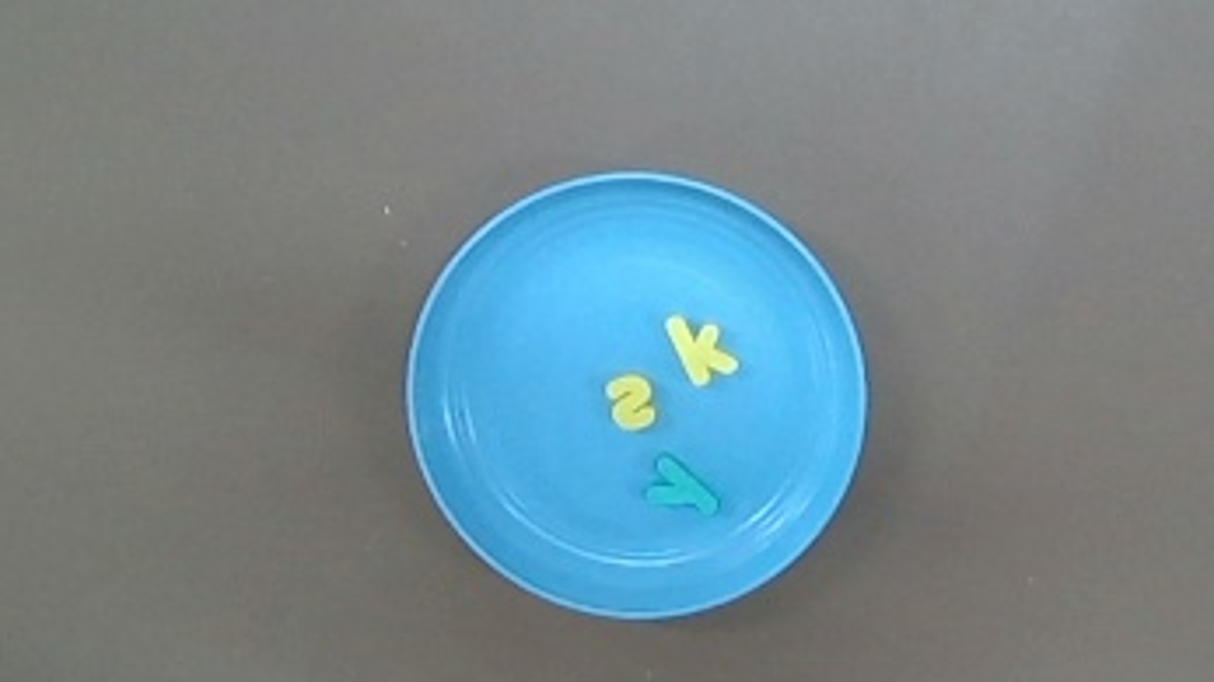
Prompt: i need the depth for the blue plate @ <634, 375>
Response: Estimated at 0.602 m.

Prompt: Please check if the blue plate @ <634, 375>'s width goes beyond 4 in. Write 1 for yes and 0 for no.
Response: 1

